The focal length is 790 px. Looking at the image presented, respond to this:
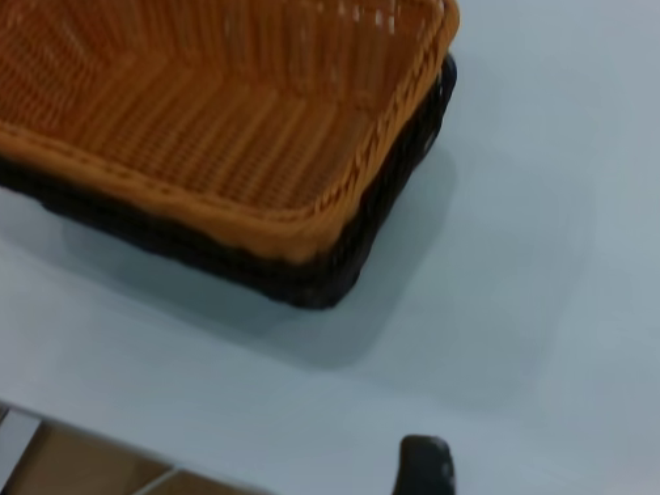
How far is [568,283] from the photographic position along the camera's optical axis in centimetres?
51.9

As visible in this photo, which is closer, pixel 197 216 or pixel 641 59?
pixel 197 216

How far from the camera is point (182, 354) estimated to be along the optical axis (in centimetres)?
51.6

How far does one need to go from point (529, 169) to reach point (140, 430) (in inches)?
12.54

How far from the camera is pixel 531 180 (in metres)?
0.565

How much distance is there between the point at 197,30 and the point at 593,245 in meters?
0.319

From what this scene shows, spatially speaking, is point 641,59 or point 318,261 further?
point 641,59

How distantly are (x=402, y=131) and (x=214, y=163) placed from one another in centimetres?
16.6

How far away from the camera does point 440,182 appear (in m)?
0.569

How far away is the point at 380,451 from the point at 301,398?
59 mm

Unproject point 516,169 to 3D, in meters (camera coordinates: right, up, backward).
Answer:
(0.133, 0.056, -0.570)

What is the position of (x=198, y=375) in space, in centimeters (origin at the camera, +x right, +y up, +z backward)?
(-8.4, -8.1, -50.7)

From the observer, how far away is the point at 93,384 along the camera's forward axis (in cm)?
51.0

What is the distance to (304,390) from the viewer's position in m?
0.495

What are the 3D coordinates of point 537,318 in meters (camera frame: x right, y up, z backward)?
(0.133, -0.046, -0.508)

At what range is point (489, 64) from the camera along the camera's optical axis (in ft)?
2.050

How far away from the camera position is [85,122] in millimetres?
593

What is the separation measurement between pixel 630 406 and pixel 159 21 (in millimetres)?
421

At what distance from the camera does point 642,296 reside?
1.675 ft

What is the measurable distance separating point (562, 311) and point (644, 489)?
118mm
